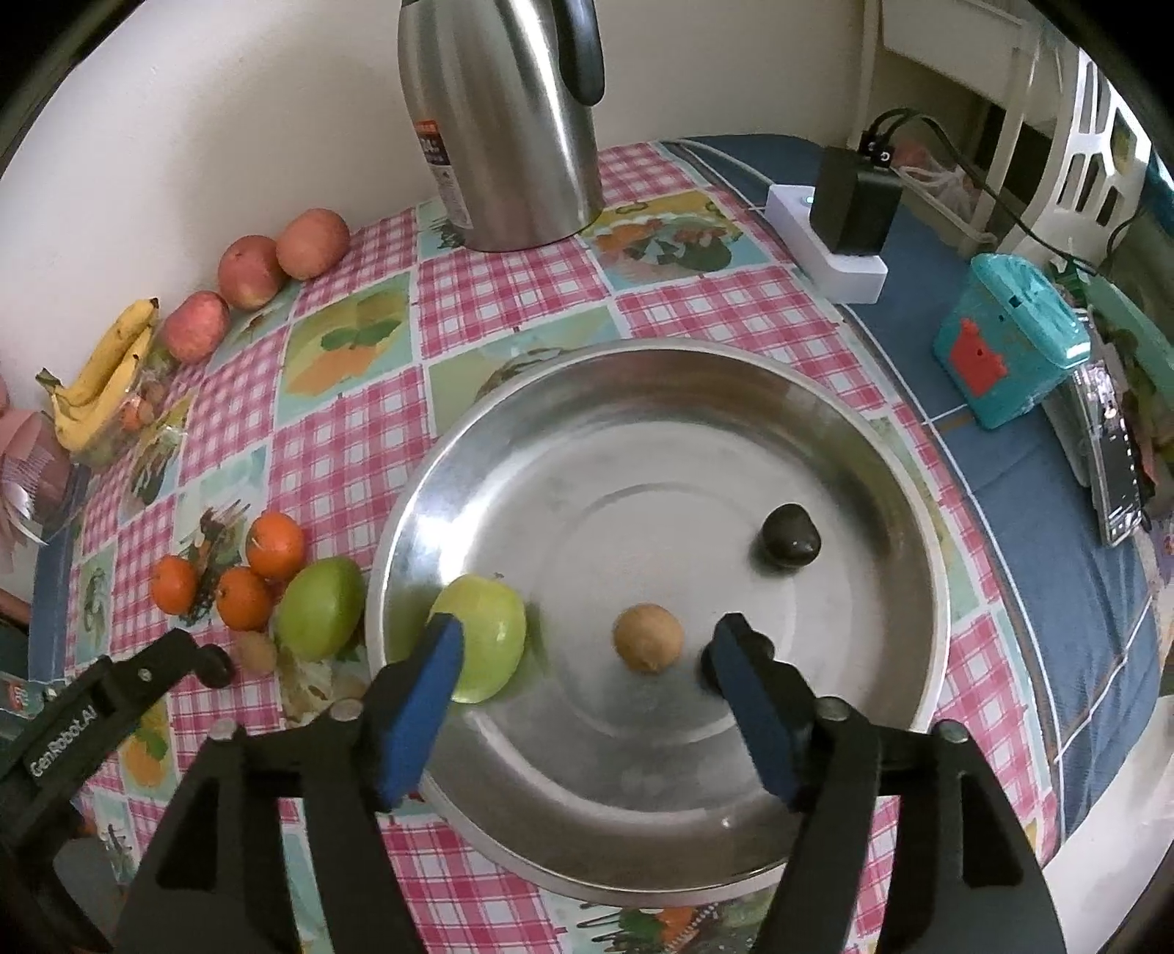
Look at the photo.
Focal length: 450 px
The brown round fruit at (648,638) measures 2.9 cm across.
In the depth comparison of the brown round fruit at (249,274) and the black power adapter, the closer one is the black power adapter.
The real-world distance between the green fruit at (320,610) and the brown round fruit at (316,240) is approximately 33.7 cm.
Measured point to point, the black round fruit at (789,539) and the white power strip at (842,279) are 18.3 cm apart.
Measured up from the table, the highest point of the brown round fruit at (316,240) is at 5.5 cm.
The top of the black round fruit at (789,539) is 1.9 cm above the table.
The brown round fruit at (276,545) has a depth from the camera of 19.3 cm.
